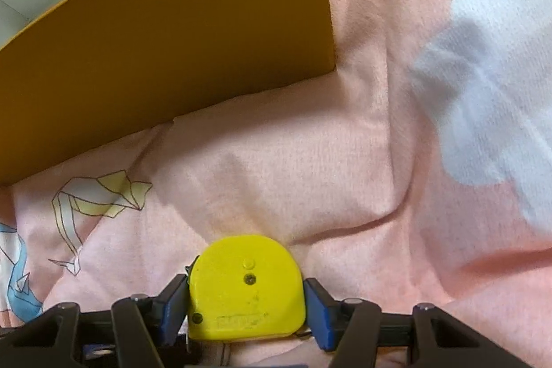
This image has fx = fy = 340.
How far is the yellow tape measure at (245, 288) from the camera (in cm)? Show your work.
Real size ≈ 4.4 cm
Opposite edges: (244, 234), (247, 340)
Size in the image = √((247 - 244)² + (340 - 234)²) = 106 px
Depth = focal length × real size / size in the image = 340 × 4.4 / 106 = 14.1 cm
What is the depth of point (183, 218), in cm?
19.0
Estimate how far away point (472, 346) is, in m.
0.060
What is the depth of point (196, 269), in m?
0.134
